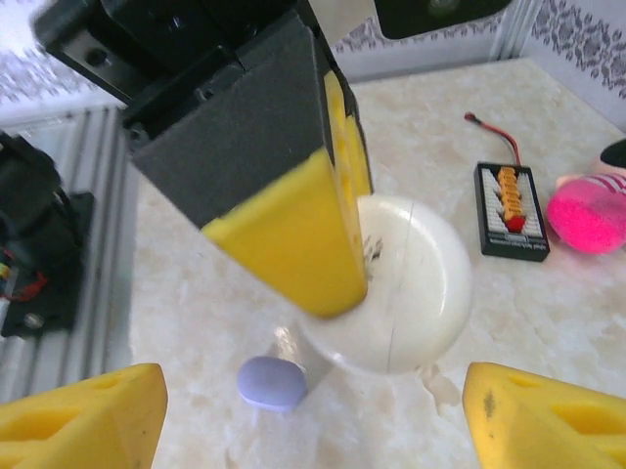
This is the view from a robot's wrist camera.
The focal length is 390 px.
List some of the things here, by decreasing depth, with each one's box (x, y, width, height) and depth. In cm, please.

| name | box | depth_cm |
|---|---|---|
| black parallel charging board | [474, 162, 76, 100] | 43.3 |
| pink plush toy | [546, 140, 80, 114] | 39.3 |
| purple oval object | [238, 357, 68, 54] | 32.3 |

